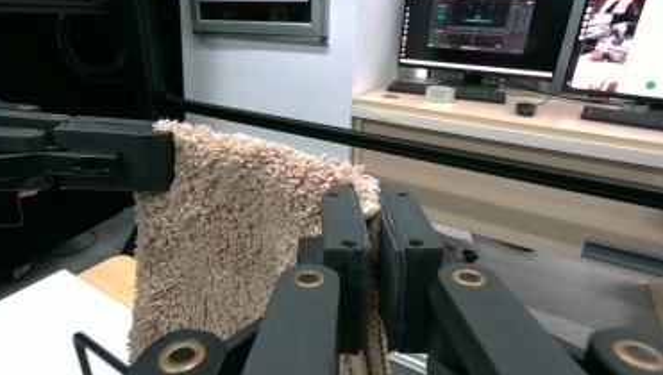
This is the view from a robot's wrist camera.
- Is it the spot at (503, 291) or the spot at (243, 156) that's farther from the camera?
A) the spot at (503, 291)
B) the spot at (243, 156)
- B
- the camera and the spot at (70, 29) less than 7 feet apart?
A) Yes
B) No
- A
- Of the two, the spot at (145, 150) and the spot at (583, 4), which is closest to the camera?
A) the spot at (583, 4)
B) the spot at (145, 150)
- B
